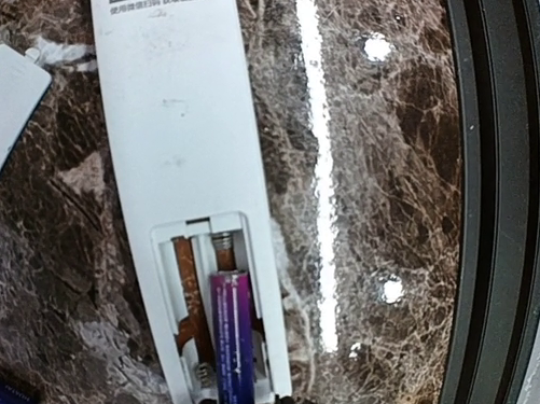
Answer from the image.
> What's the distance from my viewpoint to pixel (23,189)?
9.6 cm
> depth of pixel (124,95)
7.9 cm
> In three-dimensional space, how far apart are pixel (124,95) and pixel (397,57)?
8.6 cm
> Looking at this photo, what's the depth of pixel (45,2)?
8.9 cm
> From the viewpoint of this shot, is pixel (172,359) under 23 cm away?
yes
